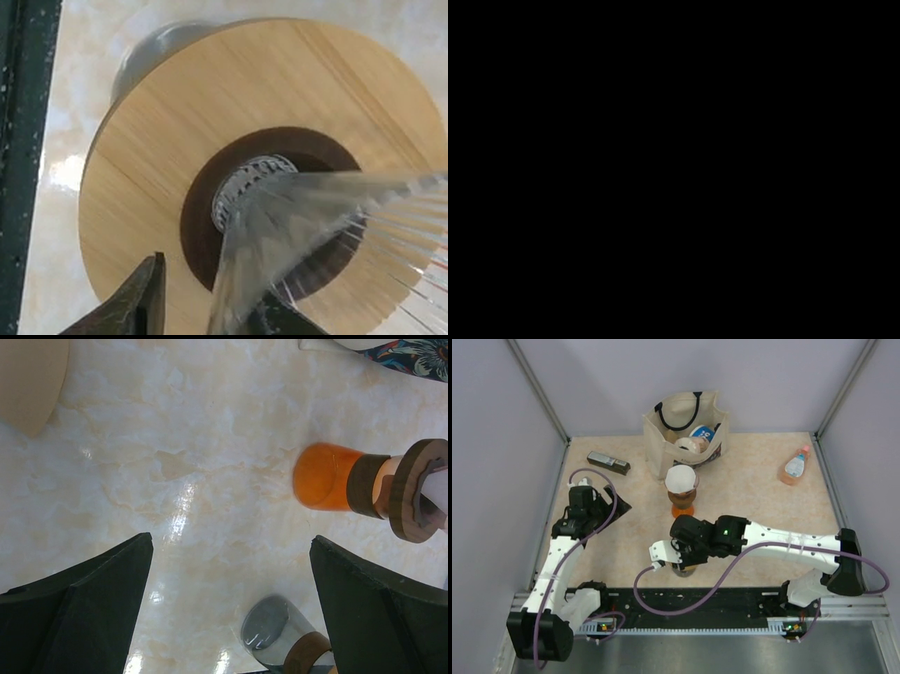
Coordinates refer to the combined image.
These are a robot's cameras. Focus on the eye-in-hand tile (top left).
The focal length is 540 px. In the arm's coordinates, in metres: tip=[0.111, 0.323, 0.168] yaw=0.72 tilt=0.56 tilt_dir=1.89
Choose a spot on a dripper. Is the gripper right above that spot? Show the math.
Dripper: pixel (405, 260)
Going straight down, the gripper lands at: (187, 244)
Gap right in the image ~ 0.075 m
Gap up in the image ~ -0.013 m
Image right, in the arm's axes = (cos(yaw), sin(yaw)) = (cos(0.72), sin(0.72)) = (0.752, 0.659)
Image up, in the arm's axes = (-sin(yaw), cos(yaw)) = (-0.659, 0.752)
Move = gap right * image right + gap up * image up = 0.075 * (0.752, 0.659) + (-0.013) * (-0.659, 0.752) = (0.065, 0.040) m
Goal = tip + move = (0.111, 0.323) + (0.065, 0.040) = (0.176, 0.363) m
Length of the move = sqrt(0.065**2 + 0.040**2) = 0.076 m
Lined up (within 0.02 m)? 0.076 >= 0.02, so no
